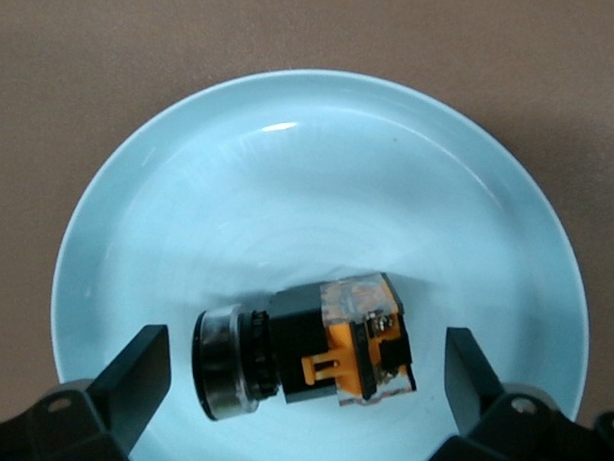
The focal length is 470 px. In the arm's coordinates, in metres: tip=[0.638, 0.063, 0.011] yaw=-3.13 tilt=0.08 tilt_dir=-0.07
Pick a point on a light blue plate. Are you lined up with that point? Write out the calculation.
Light blue plate: at (273, 182)
Spot straight below the gripper: (307, 353)
Offset right in the image ≈ -0.011 m
Offset up in the image ≈ 0.060 m
Image right, in the arm's axes = (cos(yaw), sin(yaw)) = (cos(-3.13), sin(-3.13)) = (-1.000, -0.012)
Image up, in the arm's axes = (-sin(yaw), cos(yaw)) = (0.012, -1.000)
Move = offset right × image right + offset up × image up = -0.011 × (-1.000, -0.012) + 0.060 × (0.012, -1.000) = (0.012, -0.060) m
New position = tip + move = (0.638, 0.063) + (0.012, -0.060) = (0.650, 0.003) m
Length of the move = √(0.012² + (-0.060)²) = 0.061 m
Lined up (within 0.02 m)? 0.061 ≥ 0.02, so no
